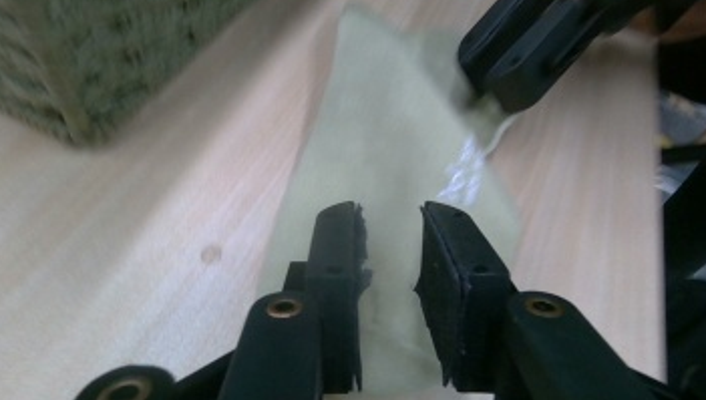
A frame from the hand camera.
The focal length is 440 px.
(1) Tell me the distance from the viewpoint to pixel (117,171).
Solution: It's 13.8 centimetres away.
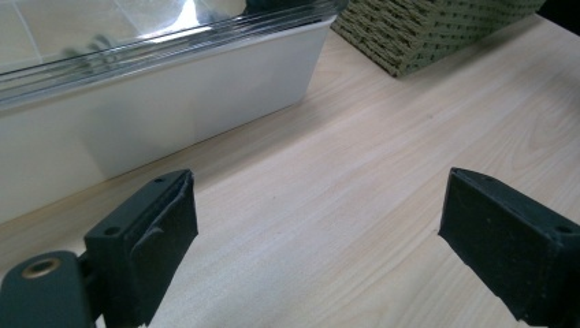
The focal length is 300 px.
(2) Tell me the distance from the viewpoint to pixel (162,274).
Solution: It's 7.4 centimetres away.
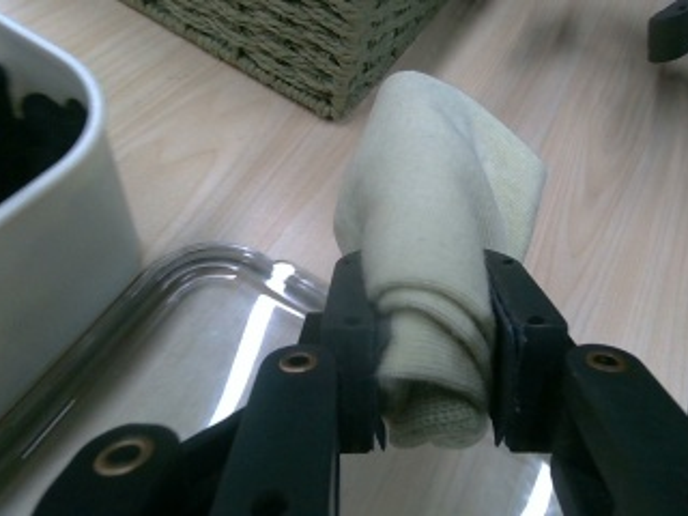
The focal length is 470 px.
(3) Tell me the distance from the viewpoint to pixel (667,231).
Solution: It's 23.6 centimetres away.
